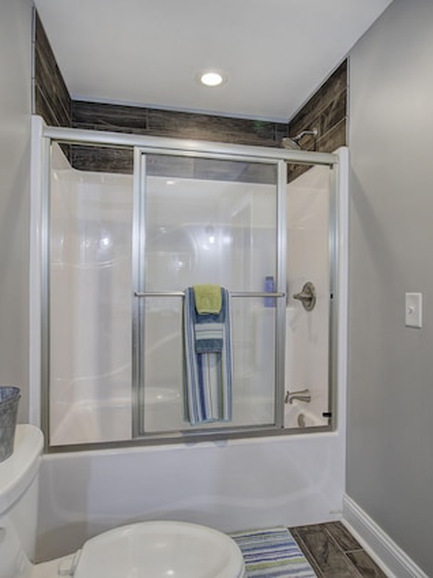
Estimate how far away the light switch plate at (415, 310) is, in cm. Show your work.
Edges: (413, 292), (413, 327)
True size ≈ 13.5 cm
Size in pixels = 327 - 292 = 35 px
Focal length ≈ 360 px
Depth = focal length * true size / size in pixels = 360 * 13.5 / 35 = 138.9 cm
